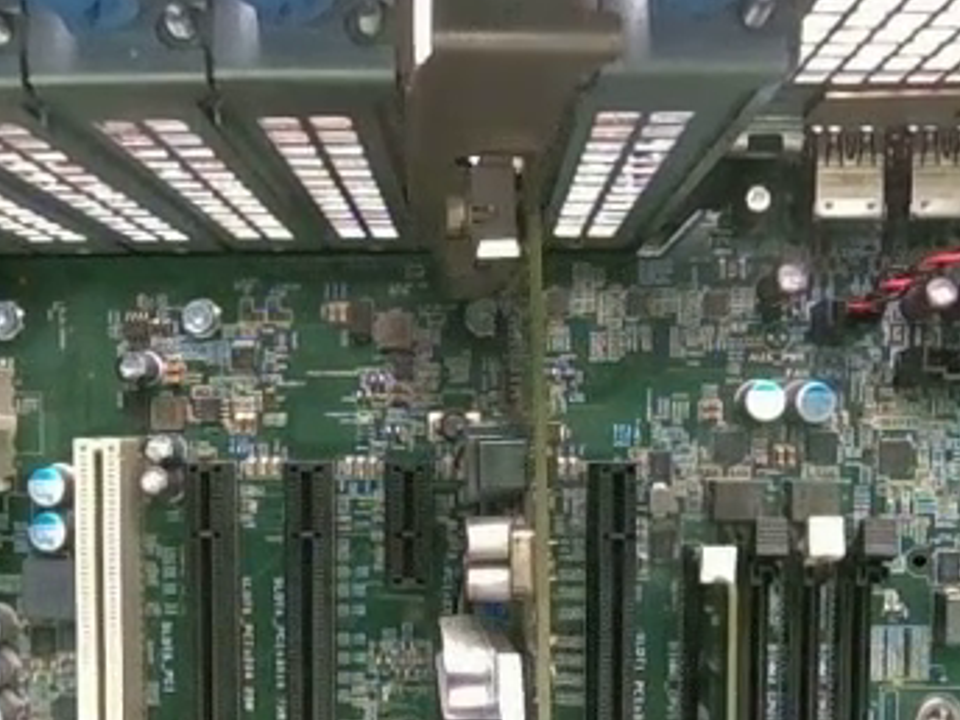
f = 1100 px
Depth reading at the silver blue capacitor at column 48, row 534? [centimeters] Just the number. 22.5
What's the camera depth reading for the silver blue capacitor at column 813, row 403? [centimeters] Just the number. 22.1
